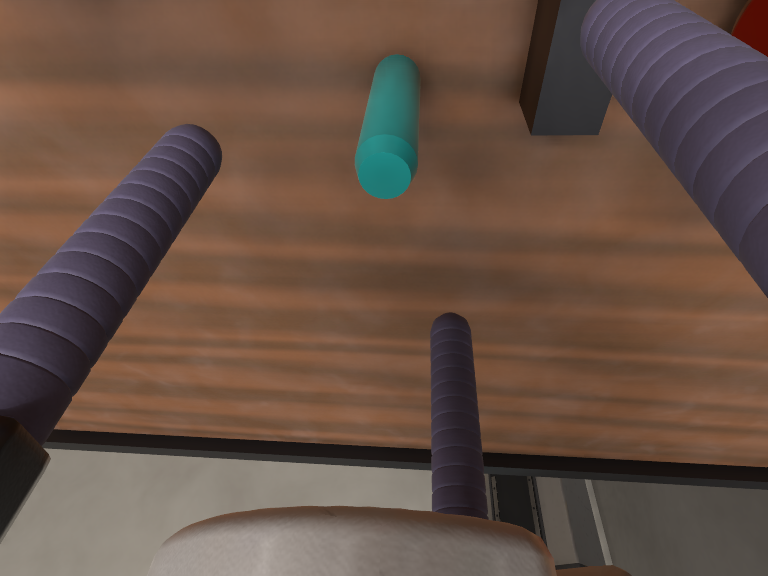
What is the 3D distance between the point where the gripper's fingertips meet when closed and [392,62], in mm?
65

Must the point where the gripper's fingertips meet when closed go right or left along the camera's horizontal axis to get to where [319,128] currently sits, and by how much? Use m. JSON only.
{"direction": "left", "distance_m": 0.039}

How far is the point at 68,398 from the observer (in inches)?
2.83

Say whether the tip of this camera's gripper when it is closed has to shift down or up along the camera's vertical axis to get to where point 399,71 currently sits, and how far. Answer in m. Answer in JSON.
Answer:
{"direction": "up", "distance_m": 0.050}

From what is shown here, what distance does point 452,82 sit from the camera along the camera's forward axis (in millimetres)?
179

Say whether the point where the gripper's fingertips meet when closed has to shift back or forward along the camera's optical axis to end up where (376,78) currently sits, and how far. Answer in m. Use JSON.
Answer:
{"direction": "forward", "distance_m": 0.026}

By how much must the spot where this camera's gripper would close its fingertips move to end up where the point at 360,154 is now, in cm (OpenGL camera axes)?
(-1.6, 0.8, 1.1)

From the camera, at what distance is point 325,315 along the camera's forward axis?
29.9 cm

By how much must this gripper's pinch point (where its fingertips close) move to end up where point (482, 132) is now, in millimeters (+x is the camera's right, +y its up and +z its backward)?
(37, 40, -57)

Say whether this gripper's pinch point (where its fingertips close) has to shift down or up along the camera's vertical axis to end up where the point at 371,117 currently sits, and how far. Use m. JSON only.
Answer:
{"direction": "up", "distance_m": 0.023}

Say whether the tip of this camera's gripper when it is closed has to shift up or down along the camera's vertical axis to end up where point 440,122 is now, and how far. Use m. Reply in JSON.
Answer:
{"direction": "up", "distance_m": 0.044}

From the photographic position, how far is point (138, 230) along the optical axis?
0.091 meters

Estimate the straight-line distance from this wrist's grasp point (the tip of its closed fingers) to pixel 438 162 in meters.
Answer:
0.078

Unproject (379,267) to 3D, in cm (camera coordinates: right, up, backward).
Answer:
(-0.3, 1.3, -26.1)

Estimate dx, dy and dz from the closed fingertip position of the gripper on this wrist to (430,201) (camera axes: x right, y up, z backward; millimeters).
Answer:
(16, 14, -86)

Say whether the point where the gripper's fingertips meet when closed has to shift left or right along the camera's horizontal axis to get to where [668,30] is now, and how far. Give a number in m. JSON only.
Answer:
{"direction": "right", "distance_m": 0.038}

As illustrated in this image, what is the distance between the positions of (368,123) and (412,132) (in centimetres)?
1.5

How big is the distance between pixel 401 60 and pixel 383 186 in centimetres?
7.2

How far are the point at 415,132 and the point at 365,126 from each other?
16 mm

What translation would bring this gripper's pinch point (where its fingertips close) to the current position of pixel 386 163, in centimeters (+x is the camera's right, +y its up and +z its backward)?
(-0.8, 0.4, 1.4)
